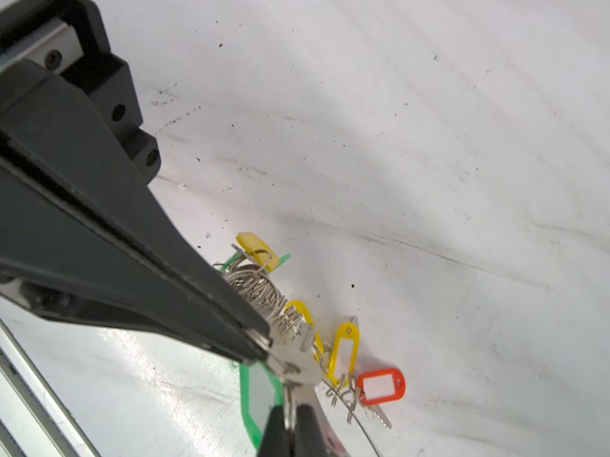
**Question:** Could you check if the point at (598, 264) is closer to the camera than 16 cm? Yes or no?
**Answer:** no

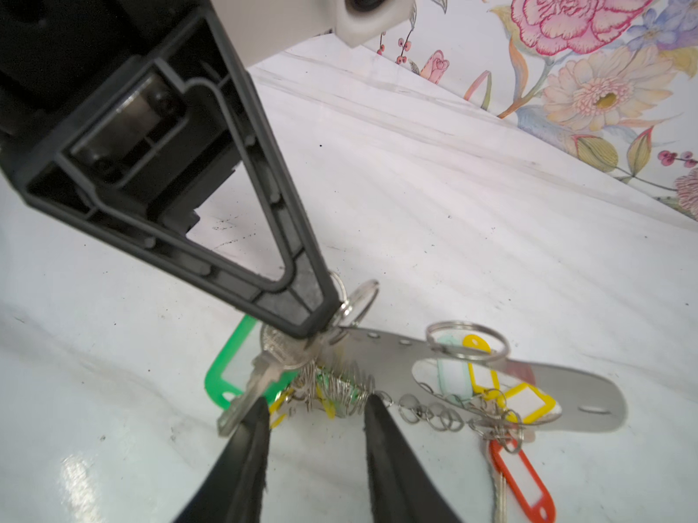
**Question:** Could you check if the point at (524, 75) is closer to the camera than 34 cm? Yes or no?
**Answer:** no

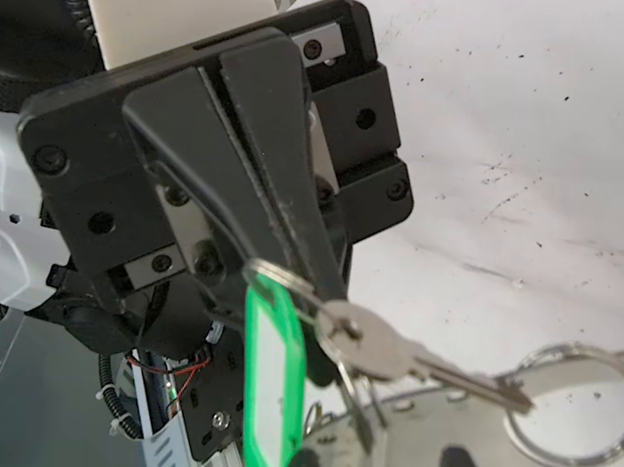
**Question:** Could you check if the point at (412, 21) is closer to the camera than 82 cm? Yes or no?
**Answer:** yes

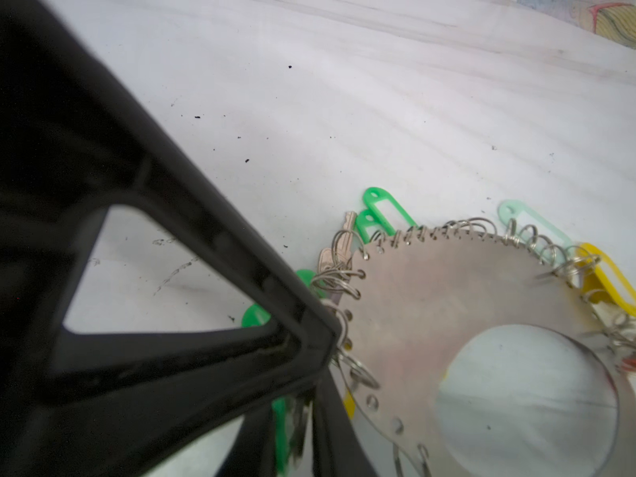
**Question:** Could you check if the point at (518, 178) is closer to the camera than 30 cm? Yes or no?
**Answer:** yes

